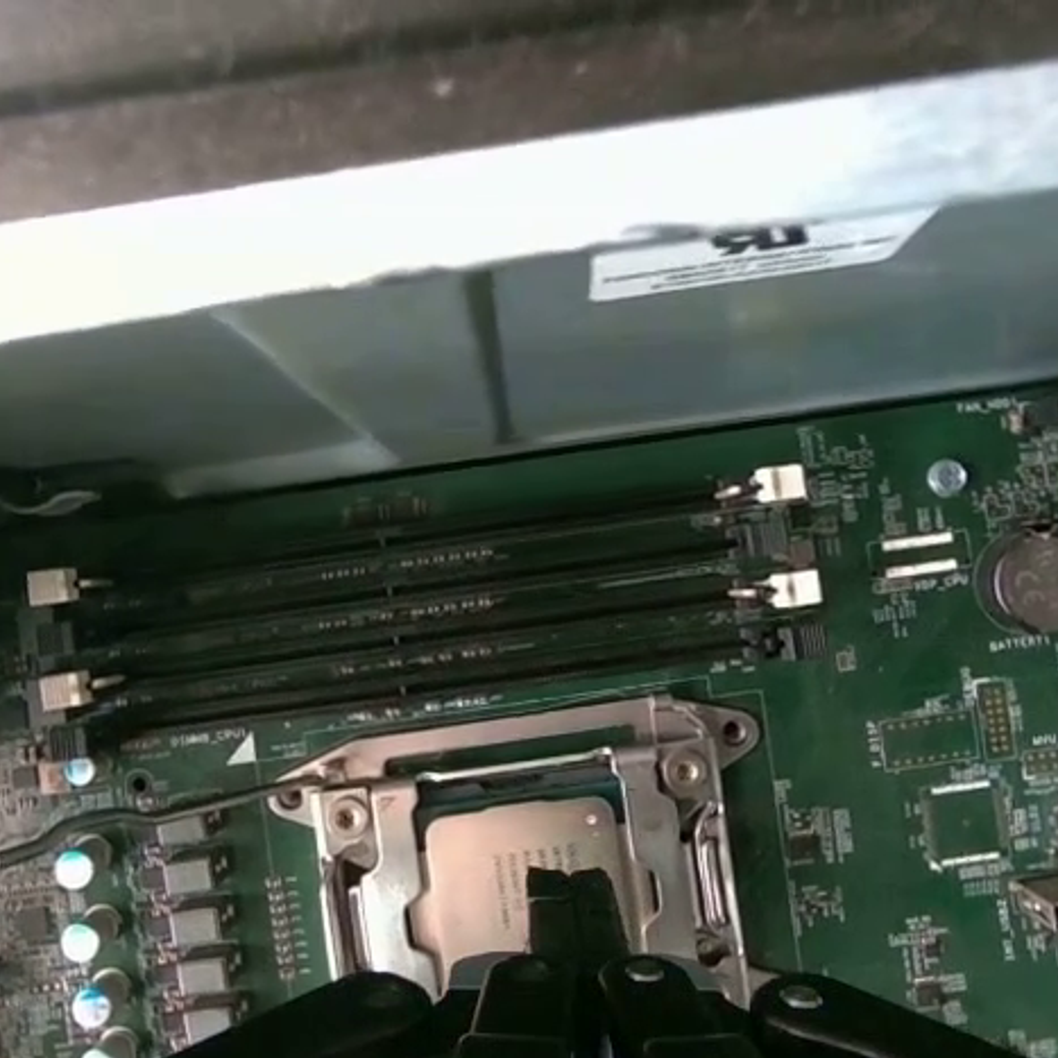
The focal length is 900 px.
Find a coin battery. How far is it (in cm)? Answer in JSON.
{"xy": [1034, 581], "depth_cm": 18.2}
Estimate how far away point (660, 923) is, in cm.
18.1
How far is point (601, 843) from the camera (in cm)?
18.1
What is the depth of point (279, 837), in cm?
18.9
